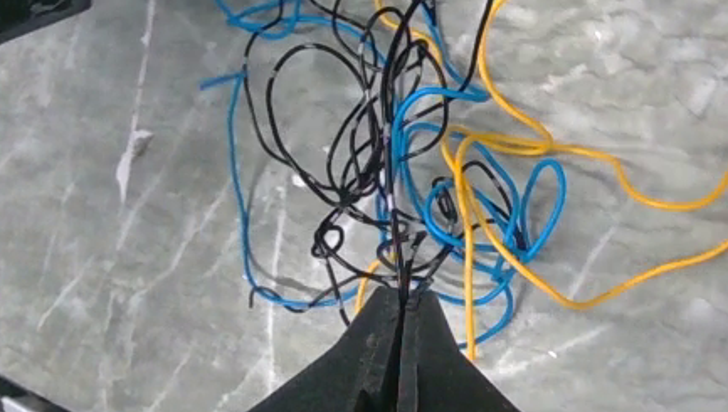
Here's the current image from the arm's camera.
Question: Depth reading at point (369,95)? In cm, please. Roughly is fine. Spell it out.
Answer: Twenty-six centimetres.

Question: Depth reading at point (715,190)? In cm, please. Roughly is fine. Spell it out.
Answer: Twenty centimetres.

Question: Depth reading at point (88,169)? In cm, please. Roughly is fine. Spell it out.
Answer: Thirty-three centimetres.

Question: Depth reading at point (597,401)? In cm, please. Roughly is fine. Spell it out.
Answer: Twenty-three centimetres.

